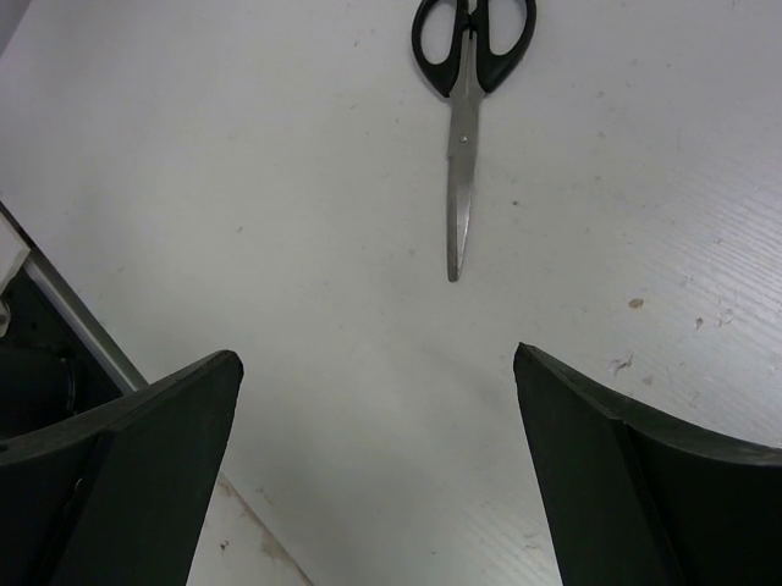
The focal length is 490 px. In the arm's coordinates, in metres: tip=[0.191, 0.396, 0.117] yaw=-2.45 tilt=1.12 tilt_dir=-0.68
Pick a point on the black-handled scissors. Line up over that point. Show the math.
Black-handled scissors: at (471, 72)
Where the gripper would land: (456, 372)
Gap right in the image ≈ 0.017 m
Gap up in the image ≈ 0.151 m
Image right, in the arm's axes = (cos(yaw), sin(yaw)) = (cos(-2.45), sin(-2.45)) = (-0.770, -0.638)
Image up, in the arm's axes = (-sin(yaw), cos(yaw)) = (0.638, -0.770)
Move = gap right × image right + gap up × image up = 0.017 × (-0.770, -0.638) + 0.151 × (0.638, -0.770) = (0.083, -0.127) m
Goal = tip + move = (0.191, 0.396) + (0.083, -0.127) = (0.274, 0.269) m
Length of the move = √(0.083² + (-0.127)²) = 0.152 m
Already lined up (within 0.02 m)? 0.152 ≥ 0.02, so no
